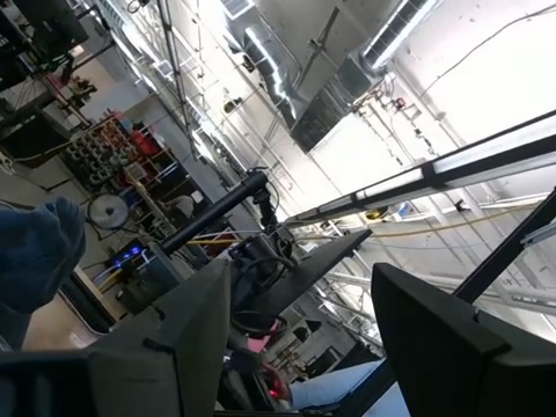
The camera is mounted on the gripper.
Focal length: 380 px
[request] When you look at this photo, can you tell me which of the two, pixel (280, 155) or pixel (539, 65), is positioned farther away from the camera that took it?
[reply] pixel (280, 155)
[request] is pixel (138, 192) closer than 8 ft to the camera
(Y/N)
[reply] N
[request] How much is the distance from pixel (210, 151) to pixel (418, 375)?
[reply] 18.5 ft
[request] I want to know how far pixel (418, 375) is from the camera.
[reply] 0.3 ft
